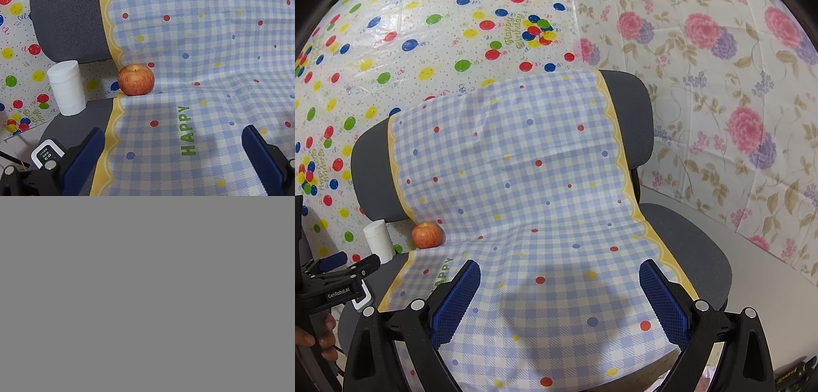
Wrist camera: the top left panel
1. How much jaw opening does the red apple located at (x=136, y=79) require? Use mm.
About 81mm.
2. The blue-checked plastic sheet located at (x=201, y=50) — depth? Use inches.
About 14.9in.
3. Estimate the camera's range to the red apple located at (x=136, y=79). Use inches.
About 13.7in.
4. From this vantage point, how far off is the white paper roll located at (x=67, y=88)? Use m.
About 0.297m.
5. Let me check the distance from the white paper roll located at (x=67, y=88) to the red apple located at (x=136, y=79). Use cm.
About 14.7cm.
